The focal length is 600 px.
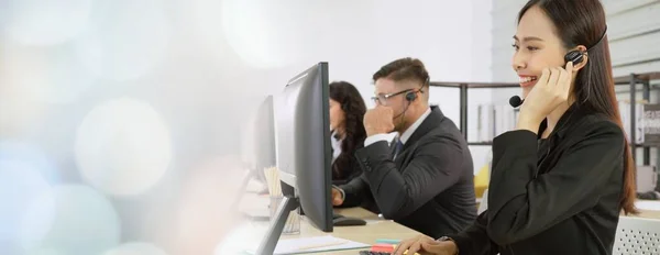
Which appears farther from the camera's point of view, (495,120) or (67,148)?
(495,120)

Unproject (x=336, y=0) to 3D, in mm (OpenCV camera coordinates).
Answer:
(54, -1137, 5363)

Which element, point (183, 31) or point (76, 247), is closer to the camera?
point (76, 247)

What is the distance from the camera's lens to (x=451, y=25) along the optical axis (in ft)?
17.9

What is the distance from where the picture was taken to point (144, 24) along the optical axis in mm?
4082

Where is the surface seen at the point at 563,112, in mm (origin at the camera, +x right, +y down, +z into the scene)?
(478, -30, 1227)

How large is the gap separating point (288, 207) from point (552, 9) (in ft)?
2.19

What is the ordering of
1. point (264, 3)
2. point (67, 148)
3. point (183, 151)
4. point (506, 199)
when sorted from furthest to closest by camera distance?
point (264, 3)
point (183, 151)
point (67, 148)
point (506, 199)

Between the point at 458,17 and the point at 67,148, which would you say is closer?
the point at 67,148

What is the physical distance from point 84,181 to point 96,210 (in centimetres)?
19

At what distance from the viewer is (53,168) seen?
3365 mm

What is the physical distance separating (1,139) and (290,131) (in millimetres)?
2517

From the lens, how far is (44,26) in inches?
134

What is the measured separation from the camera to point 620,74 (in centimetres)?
395

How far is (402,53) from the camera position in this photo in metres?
5.40

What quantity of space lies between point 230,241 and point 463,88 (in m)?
3.14

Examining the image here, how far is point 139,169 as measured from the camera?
3.76 meters

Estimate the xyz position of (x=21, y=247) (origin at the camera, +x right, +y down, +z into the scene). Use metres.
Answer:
(-1.70, 0.66, 3.29)

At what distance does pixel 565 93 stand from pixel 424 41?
434 cm

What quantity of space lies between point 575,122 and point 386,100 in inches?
54.7

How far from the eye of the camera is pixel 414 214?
221 centimetres

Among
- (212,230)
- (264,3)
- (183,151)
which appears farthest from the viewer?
(264,3)

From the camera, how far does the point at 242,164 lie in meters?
1.93
